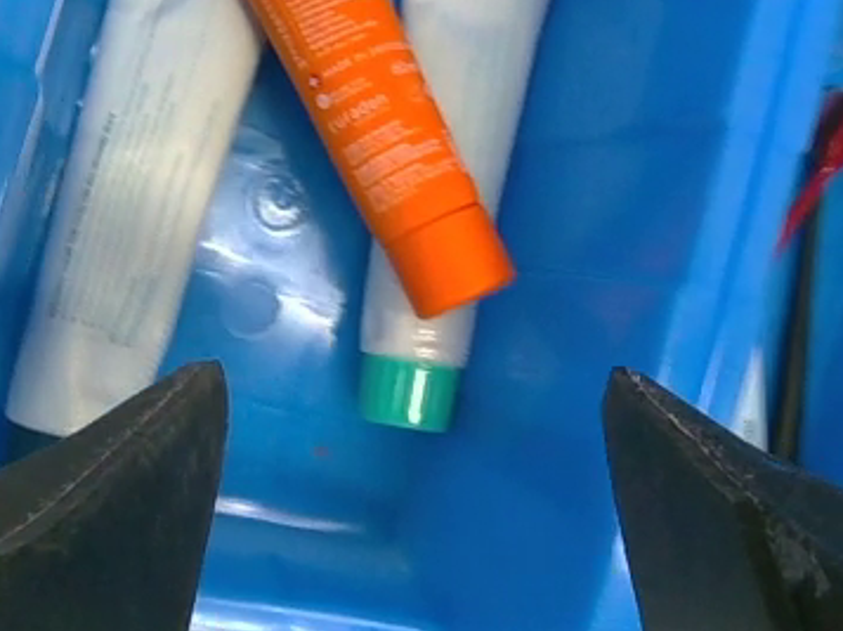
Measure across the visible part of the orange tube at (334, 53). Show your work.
Real size ≈ 3.2 cm
Opposite edges: (292, 77), (398, 19)
Size in pixels = √((398 - 292)² + (77 - 19)²) = 121 px
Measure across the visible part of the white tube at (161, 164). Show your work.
Real size ≈ 3.7 cm
Opposite edges: (74, 142), (216, 178)
Size in pixels = √((216 - 74)² + (178 - 142)²) = 146 px
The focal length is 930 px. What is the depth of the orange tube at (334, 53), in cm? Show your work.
Distance from the camera = focal length × real size / size in pixels = 930 × 3.2 / 121 = 24.6 cm
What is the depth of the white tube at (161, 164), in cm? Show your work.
Distance from the camera = focal length × real size / size in pixels = 930 × 3.7 / 146 = 23.6 cm
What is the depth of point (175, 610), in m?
0.123
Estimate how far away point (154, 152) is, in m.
0.240
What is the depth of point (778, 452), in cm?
33.4
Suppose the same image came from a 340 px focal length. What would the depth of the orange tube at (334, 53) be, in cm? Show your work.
Distance from the camera = focal length × real size / size in pixels = 340 × 3.2 / 121 = 9.0 cm
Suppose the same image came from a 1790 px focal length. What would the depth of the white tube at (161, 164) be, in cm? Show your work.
Distance from the camera = focal length × real size / size in pixels = 1790 × 3.7 / 146 = 45.4 cm
